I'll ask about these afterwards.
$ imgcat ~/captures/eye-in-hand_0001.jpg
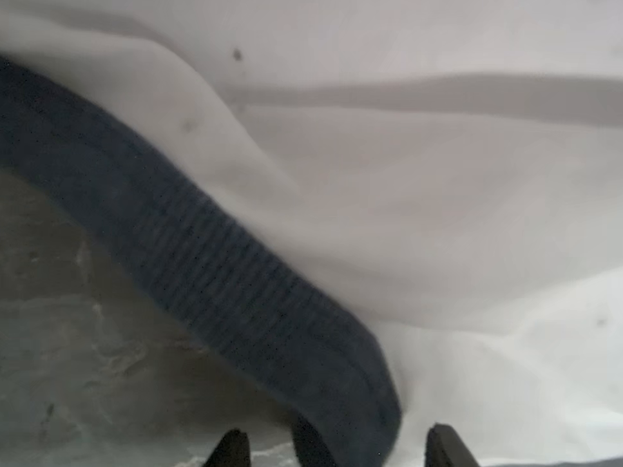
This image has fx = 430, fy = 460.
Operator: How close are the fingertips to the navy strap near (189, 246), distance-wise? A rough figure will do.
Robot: I'd put it at 2 inches.
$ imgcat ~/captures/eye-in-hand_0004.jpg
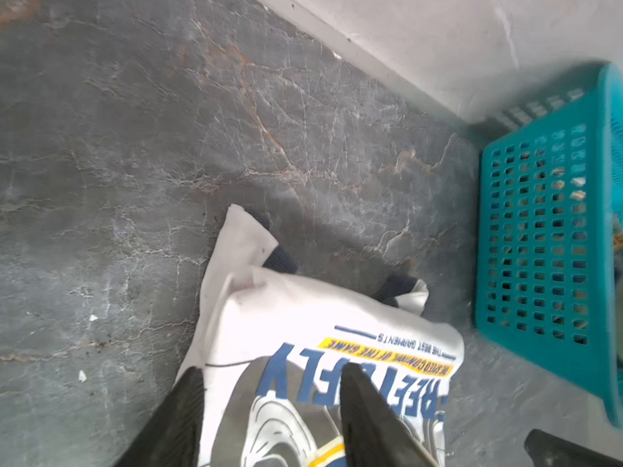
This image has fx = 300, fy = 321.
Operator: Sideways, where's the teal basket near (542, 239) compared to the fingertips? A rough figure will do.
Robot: 9 inches right, approximately.
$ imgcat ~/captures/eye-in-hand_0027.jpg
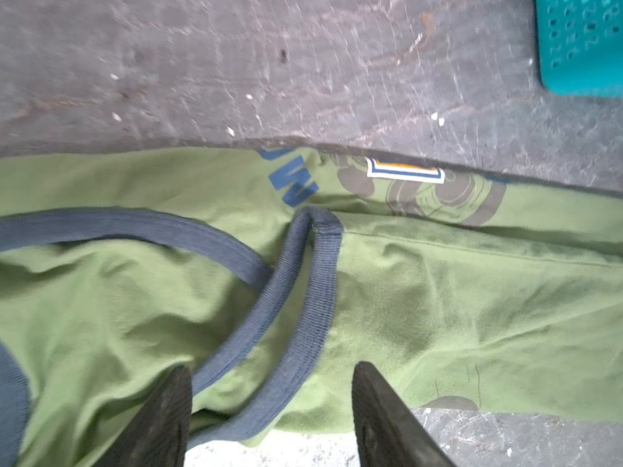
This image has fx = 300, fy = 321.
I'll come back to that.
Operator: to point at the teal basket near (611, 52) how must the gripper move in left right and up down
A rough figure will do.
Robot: About 9 inches right and 4 inches up.
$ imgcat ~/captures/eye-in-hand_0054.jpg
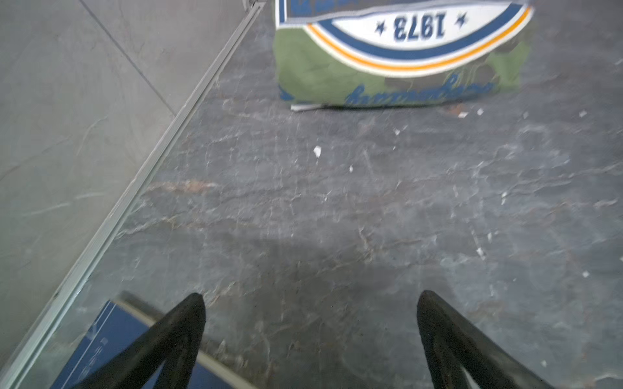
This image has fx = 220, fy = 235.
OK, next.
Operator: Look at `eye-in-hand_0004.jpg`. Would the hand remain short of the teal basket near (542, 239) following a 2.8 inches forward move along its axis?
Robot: yes
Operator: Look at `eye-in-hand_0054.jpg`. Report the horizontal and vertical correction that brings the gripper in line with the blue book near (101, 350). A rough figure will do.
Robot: Move 5 inches left and 2 inches down to align with the blue book near (101, 350).
